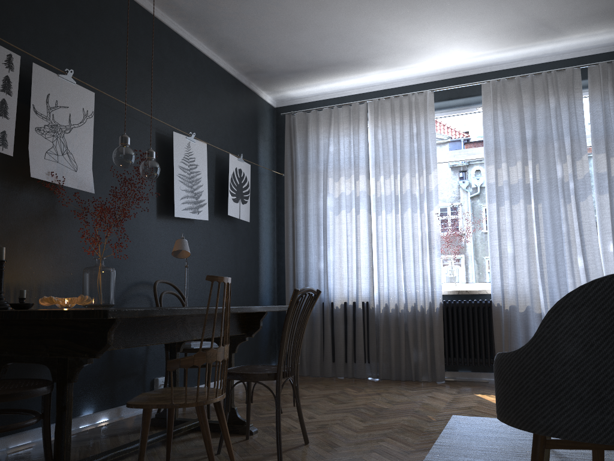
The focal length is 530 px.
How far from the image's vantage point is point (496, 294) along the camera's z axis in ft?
15.6

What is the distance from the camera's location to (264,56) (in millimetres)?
4899

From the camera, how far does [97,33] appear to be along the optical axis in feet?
11.5

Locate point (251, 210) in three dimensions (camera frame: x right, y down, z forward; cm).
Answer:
(-56, -28, 538)

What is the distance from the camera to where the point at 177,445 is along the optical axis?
280cm

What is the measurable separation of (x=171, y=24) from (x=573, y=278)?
3932 mm

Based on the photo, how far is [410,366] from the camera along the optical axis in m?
5.00

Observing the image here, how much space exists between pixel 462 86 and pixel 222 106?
7.52 ft

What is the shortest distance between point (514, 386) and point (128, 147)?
6.82 feet

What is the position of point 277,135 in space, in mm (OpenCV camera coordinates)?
(-335, -1168, 5999)

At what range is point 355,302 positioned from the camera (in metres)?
5.30

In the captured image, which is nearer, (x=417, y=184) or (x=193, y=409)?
(x=193, y=409)

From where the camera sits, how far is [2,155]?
9.24 feet

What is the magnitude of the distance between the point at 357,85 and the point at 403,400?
10.6 feet

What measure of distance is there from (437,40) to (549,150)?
139cm

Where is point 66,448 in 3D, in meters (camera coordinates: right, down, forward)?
(-0.90, 0.78, 1.98)

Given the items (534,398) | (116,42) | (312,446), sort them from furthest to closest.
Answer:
(116,42), (312,446), (534,398)

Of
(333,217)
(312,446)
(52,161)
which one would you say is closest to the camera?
(312,446)

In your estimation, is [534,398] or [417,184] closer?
[534,398]

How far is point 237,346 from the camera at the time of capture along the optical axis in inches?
123

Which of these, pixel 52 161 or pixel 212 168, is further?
pixel 212 168

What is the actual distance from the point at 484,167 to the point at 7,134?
4195 mm

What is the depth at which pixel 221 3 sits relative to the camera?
159 inches
